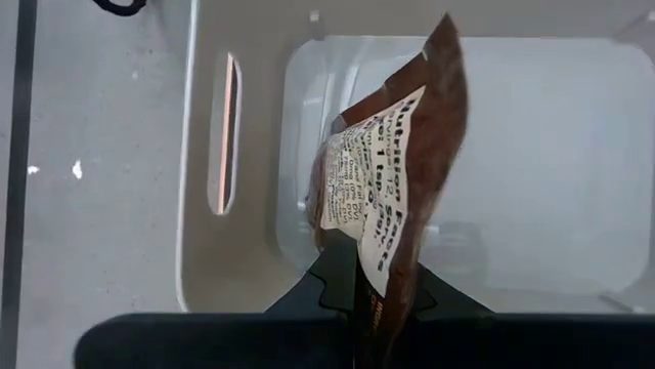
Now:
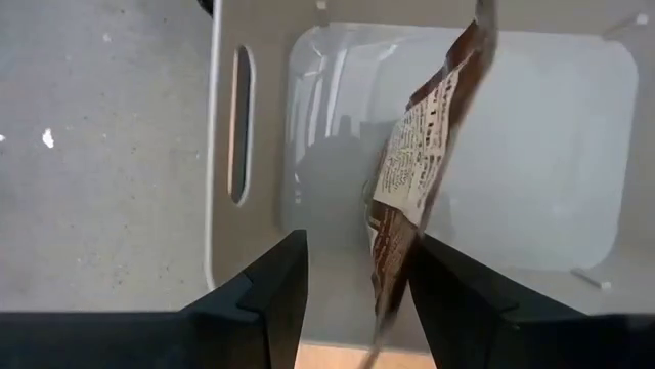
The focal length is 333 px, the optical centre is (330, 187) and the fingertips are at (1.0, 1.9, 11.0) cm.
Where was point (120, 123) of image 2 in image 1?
[140, 153]
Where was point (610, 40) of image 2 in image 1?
[623, 42]
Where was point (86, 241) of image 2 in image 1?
[105, 270]
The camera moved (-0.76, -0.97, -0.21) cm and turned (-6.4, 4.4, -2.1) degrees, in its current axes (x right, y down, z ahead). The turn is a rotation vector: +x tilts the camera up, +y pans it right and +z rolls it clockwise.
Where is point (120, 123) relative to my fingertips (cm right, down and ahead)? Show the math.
Match in image 1: (140, 153)
Lens distortion: small
Without the rotation = (140, 153) rotated by (6.4, -4.4, 2.1) degrees = (102, 104)
Disparity in y = 104 - 123 = -19 px
Pixels from centre = 104 - 187 = -83 px
Depth = (focal length · move down - pixels from centre · move ahead) / disparity = (333 · (-0.97) - (-83) · (-0.21)) / (-19) = (-323.01 - 17.43) / (-19) = -340.44 / (-19) = 17.9 cm
Right of the camera = (x - centre x) · depth / focal length = (120 - 330) · 17.9 / 333 = -11.3 cm
Down from the camera = (y - centre y) · depth / focal length = (123 - 187) · 17.9 / 333 = -3.4 cm
Offset = (right, down, depth) - fingertips = (-11.3, -3.4, 17.9) - (1.0, 1.9, 11.0) = (-12.3, -5.3, 6.9) cm
If I closed now, would that point be between the fingertips? no
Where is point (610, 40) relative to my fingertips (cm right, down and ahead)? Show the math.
Match in image 1: (623, 42)
Lens distortion: small
Without the rotation = (623, 42) rotated by (6.4, -4.4, 2.1) degrees = (600, 17)
Disparity in y = 17 - 40 = -23 px
Pixels from centre = 17 - 187 = -170 px
Depth = (focal length · move down - pixels from centre · move ahead) / disparity = (333 · (-0.97) - (-170) · (-0.21)) / (-23) = (-323.01 - 35.7) / (-23) = -358.71 / (-23) = 15.6 cm
Right of the camera ≈ 13.3 cm
Down from the camera ≈ -7.0 cm
Offset = (right, down, depth) - fingertips = (13.3, -7.0, 15.6) - (1.0, 1.9, 11.0) = (12.3, -8.9, 4.6) cm
If I closed now, would that point be between the fingertips? no
